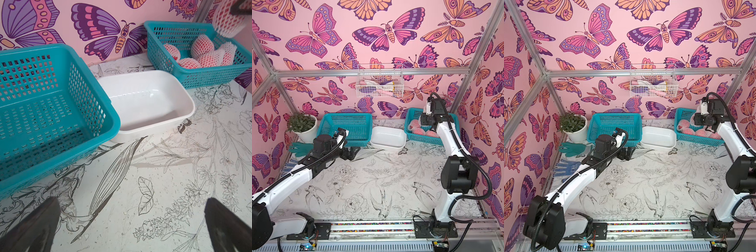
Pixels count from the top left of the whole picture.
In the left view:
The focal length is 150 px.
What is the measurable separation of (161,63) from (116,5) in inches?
8.02

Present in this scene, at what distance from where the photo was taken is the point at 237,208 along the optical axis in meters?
0.310

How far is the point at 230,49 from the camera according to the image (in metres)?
0.516

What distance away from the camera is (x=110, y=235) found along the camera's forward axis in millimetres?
257

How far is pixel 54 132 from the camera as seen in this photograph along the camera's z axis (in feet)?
1.115

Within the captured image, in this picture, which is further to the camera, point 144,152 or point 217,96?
point 217,96

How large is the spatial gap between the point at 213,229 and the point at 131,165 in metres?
0.247

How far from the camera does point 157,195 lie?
0.302 metres

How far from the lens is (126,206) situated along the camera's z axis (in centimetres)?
28.4

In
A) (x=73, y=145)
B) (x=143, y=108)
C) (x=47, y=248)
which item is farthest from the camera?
(x=143, y=108)

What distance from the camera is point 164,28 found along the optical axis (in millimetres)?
528

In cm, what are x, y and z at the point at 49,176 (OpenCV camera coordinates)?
(-14.4, 8.9, 29.3)

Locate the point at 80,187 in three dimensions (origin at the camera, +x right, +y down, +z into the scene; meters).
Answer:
(-0.085, 0.109, 0.291)

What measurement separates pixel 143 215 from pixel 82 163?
15.3 centimetres

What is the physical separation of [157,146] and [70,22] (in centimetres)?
37.7

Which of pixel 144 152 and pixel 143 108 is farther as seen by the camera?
pixel 143 108

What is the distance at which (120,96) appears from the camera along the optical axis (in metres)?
0.423

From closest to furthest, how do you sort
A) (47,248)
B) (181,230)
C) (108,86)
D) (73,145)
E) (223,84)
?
1. (47,248)
2. (181,230)
3. (73,145)
4. (108,86)
5. (223,84)

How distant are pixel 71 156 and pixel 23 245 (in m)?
0.145

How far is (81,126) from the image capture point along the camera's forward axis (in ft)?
1.171

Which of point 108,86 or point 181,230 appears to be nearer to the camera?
point 181,230

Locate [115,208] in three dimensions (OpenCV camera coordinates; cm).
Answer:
(-1.8, 14.2, 27.9)

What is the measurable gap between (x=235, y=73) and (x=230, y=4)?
9.78 inches
